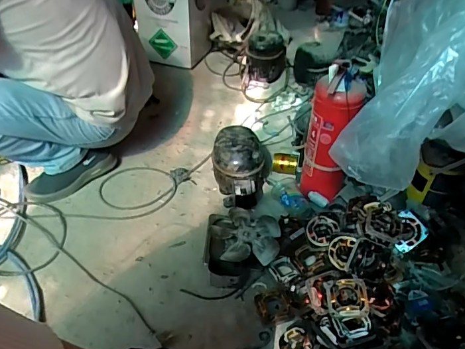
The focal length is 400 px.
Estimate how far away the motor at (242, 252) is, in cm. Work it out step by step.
Edge pixels: (237, 207), (237, 286)
True size: about 20.7 cm
Size in pixels = 286 - 207 = 79 px
Depth = focal length * true size / size in pixels = 400 * 20.7 / 79 = 104.8 cm
